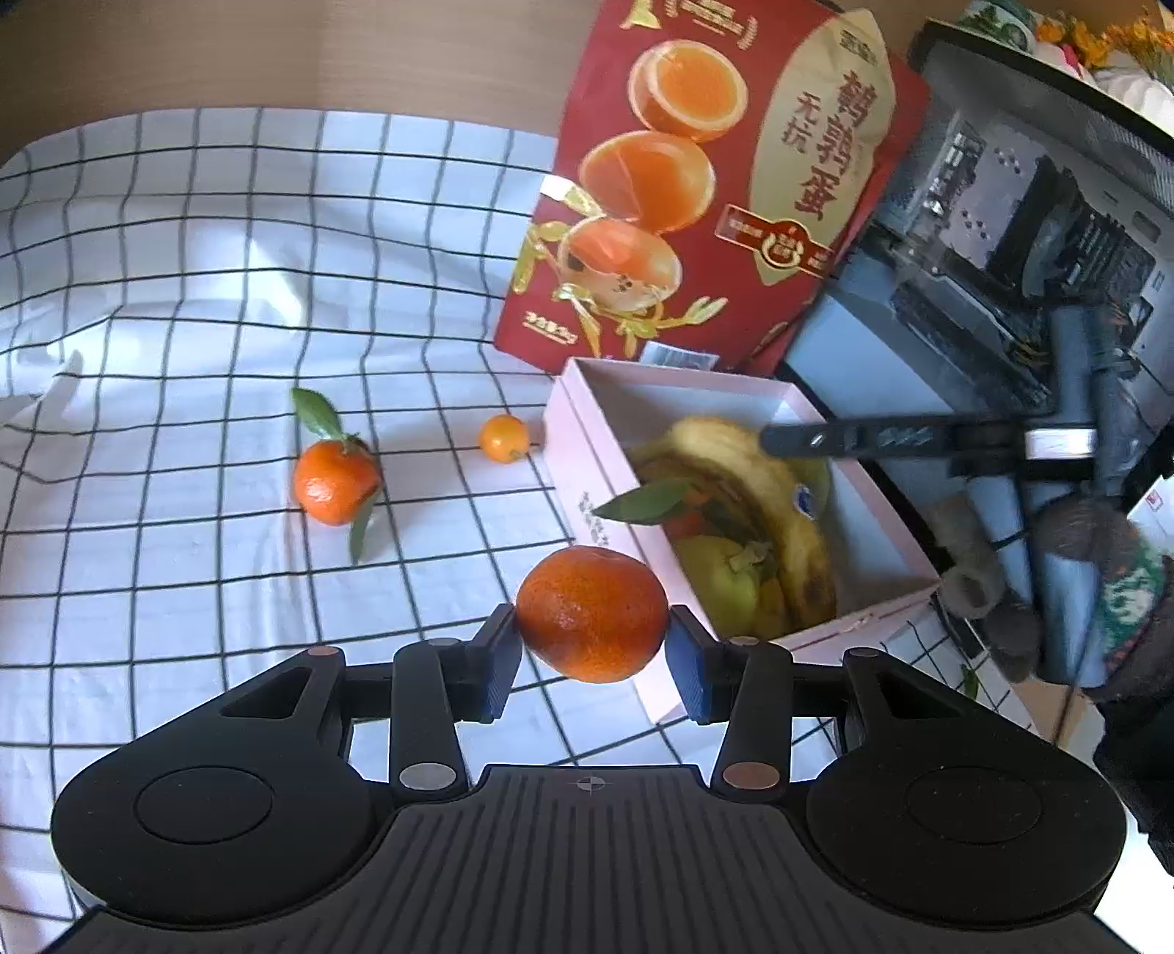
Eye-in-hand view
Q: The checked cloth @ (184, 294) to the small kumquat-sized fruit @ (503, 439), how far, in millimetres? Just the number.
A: 237
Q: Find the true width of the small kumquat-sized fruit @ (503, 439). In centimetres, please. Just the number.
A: 3
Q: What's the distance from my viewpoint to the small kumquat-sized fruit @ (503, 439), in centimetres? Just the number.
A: 32
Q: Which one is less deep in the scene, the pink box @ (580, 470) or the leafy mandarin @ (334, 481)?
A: leafy mandarin
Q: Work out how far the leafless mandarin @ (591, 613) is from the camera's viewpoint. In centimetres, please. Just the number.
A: 13
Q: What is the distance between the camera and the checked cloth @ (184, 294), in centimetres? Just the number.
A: 27
